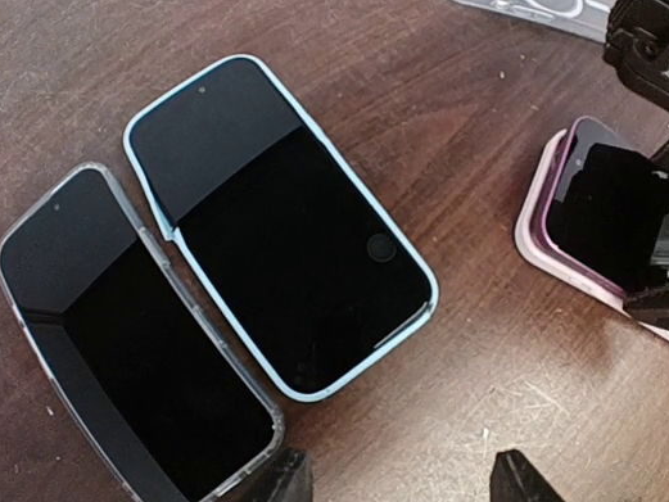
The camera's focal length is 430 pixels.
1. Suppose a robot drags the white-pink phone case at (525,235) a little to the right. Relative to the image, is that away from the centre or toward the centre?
Away from the centre.
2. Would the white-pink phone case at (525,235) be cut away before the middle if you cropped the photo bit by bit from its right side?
Yes.
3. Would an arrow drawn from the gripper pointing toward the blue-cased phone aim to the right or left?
Left.
